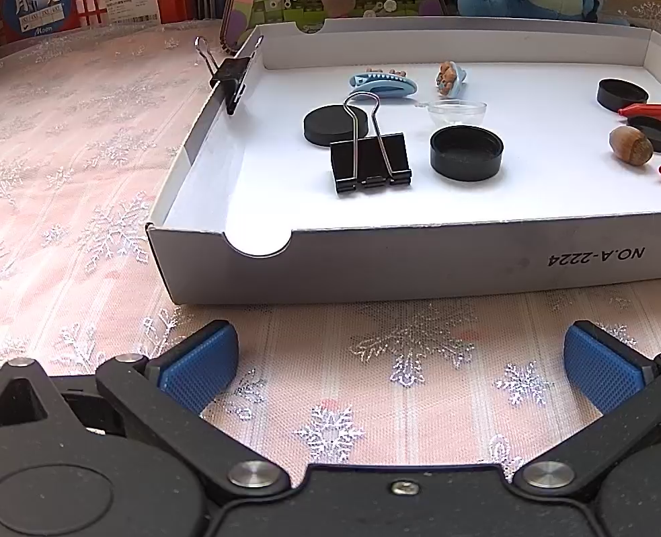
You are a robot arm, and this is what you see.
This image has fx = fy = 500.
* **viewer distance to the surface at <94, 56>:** 386 mm.
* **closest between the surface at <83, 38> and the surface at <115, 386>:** The surface at <115, 386>.
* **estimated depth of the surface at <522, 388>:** 138 mm.
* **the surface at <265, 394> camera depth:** 147 mm.
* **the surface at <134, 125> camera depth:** 278 mm.
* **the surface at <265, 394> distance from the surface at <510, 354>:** 75 mm.
